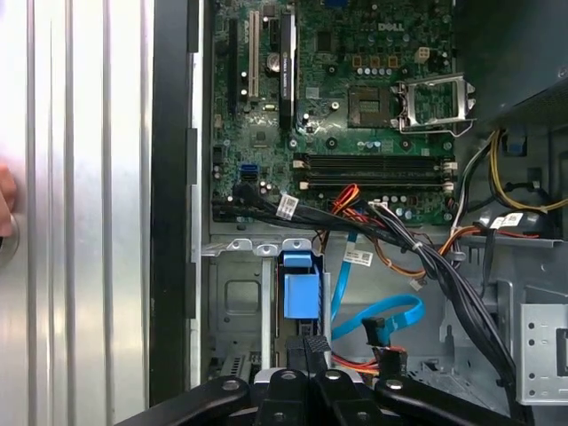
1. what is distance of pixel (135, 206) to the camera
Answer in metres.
0.37 m
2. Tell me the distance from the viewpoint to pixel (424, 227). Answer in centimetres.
36 cm
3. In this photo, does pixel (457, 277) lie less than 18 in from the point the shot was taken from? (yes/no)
yes
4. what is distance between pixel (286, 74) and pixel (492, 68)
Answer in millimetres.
183 mm
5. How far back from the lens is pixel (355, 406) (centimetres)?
9 cm
